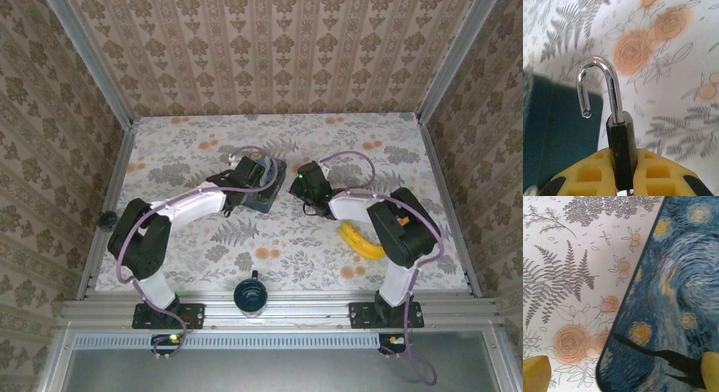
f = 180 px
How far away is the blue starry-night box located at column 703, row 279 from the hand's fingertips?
6.6 centimeters
